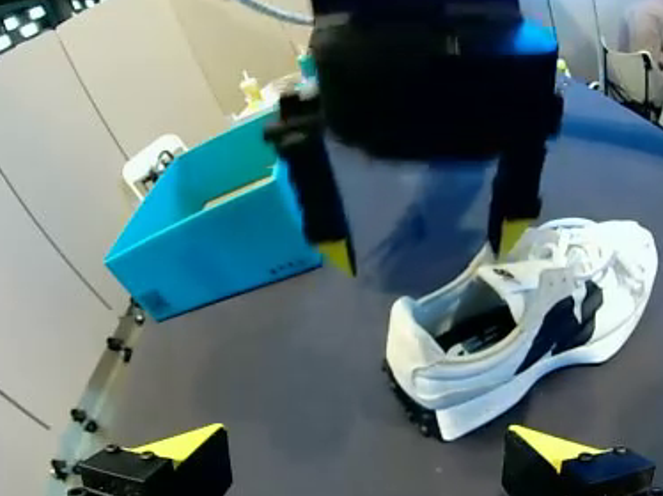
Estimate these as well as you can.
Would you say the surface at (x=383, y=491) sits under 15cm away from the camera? Nope
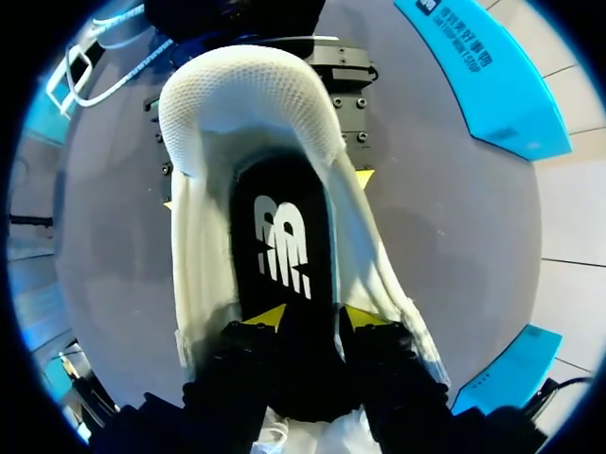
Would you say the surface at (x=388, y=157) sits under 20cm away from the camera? Yep
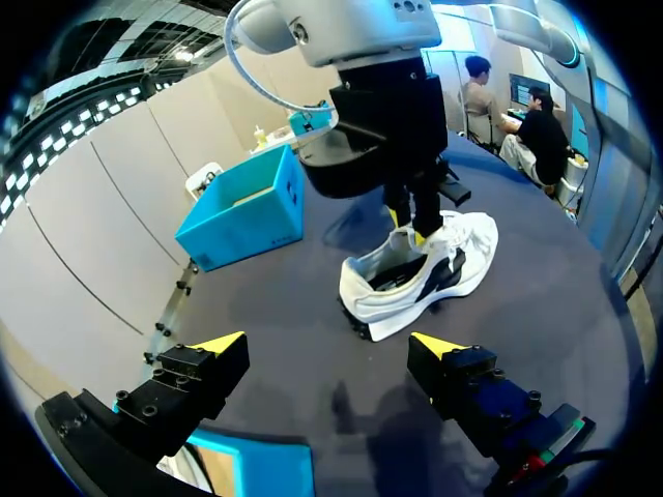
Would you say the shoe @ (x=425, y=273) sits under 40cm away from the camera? Yep
